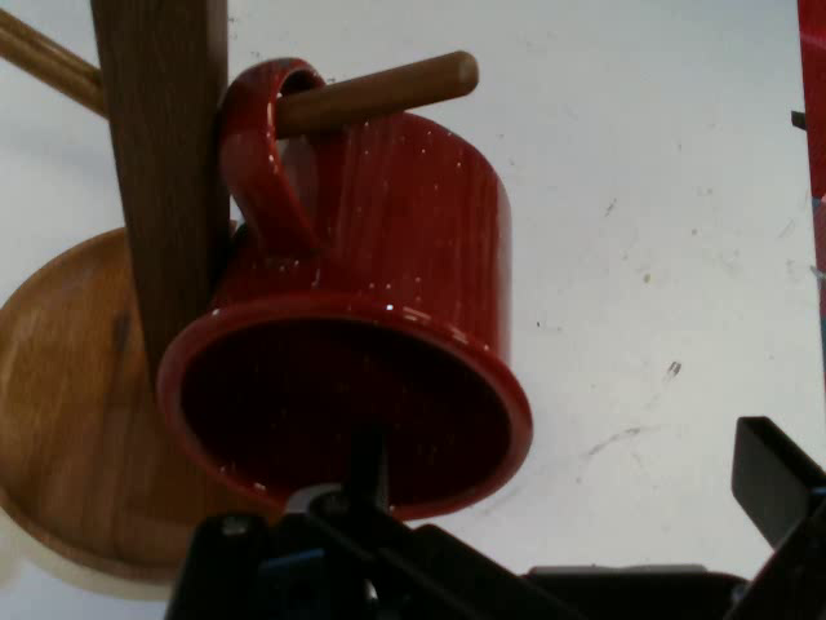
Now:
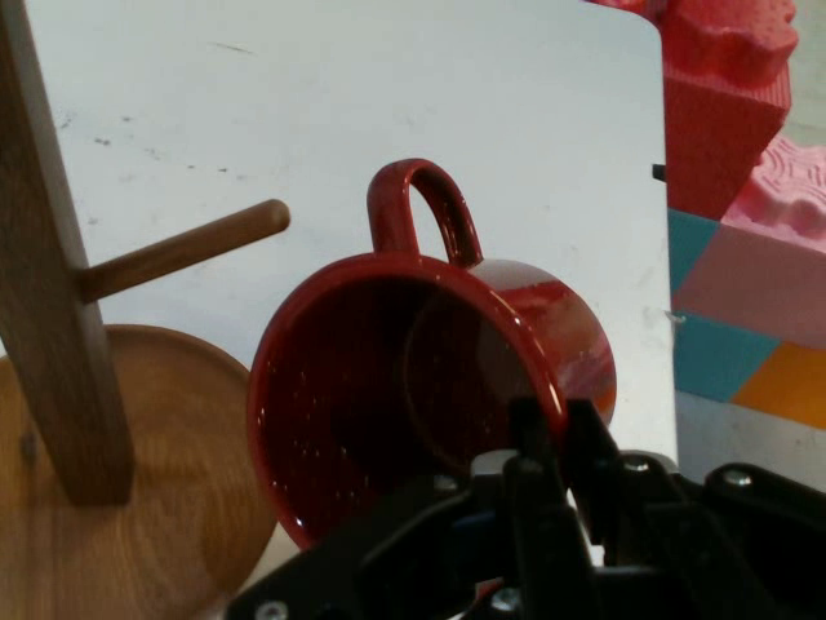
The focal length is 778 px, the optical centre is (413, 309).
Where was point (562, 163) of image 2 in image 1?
[696, 99]
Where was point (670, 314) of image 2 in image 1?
[816, 270]
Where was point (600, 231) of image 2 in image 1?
[738, 175]
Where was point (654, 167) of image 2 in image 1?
[794, 114]
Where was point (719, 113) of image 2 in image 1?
out of view
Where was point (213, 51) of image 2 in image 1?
out of view
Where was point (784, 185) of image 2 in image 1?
out of view
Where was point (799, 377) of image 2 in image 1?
out of view
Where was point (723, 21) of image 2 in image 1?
out of view
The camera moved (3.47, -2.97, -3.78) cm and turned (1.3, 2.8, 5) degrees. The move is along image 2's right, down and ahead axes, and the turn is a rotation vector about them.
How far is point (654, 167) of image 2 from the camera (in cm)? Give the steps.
In image 1: (794, 114)
Lens distortion: small
Without the rotation = (794, 114) rotated by (-1.3, -2.8, -5) degrees = (729, 107)
Disparity in x = 729 - 654 = 75 px
Pixels from centre = 729 - 413 = 316 px
Depth = (focal length * move right - pixels from centre * move ahead) / disparity = (778 * 3.47 - 316 * (-3.78)) / 75 = (2699.66 - (-1194.48)) / 75 = 3894.14 / 75 = 51.9 cm
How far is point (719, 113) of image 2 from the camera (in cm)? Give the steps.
In image 1: out of view, so can't triangulate
Depth by eye ≈ 76.8 cm
